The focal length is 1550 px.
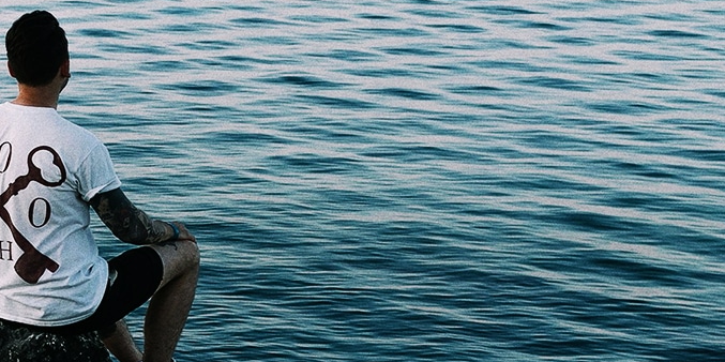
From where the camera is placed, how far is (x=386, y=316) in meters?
12.3

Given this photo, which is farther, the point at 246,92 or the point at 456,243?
the point at 246,92

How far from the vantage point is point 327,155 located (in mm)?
17322

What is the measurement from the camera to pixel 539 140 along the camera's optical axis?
715 inches

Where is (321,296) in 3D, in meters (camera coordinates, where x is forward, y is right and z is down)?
(12.72, -0.33, 0.94)

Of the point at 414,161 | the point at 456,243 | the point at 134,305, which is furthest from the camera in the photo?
the point at 414,161

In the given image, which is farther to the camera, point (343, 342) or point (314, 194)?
point (314, 194)

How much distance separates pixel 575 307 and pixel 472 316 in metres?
0.88

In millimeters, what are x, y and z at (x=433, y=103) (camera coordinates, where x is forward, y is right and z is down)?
(20100, 916, -1005)

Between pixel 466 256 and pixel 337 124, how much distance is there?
546 centimetres

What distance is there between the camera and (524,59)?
23.3 metres

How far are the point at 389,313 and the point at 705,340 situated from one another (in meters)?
2.47

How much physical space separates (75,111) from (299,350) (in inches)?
344

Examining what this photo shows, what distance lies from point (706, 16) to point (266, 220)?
1469 cm

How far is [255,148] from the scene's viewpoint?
57.9ft

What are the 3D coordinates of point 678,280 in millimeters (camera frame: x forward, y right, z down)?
(13202, 2704, 847)

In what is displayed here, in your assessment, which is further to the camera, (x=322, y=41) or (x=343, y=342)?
(x=322, y=41)

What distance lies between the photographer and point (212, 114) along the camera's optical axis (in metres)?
19.4

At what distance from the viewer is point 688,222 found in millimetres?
14957

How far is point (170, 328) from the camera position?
25.7ft

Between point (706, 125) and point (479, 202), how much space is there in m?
4.83

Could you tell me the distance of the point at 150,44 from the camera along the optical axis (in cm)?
2431

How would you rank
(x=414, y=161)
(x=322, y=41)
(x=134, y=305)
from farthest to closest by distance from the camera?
(x=322, y=41) → (x=414, y=161) → (x=134, y=305)
